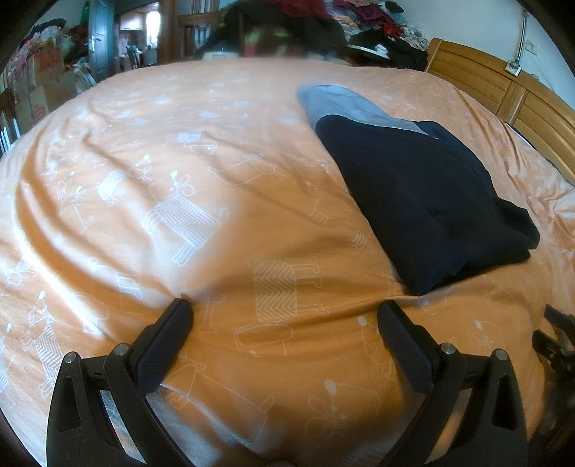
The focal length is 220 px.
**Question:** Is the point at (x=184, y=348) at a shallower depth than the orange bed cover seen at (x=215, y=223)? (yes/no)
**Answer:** Yes

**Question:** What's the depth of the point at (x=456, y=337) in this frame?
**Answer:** Approx. 8.7 cm

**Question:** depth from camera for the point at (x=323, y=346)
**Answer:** Approx. 8.9 cm

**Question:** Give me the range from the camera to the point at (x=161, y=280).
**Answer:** Approx. 9.6 cm

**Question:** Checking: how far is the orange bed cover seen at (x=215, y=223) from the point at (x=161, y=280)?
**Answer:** Approx. 4.3 cm

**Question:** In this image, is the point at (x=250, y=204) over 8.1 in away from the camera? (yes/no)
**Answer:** No

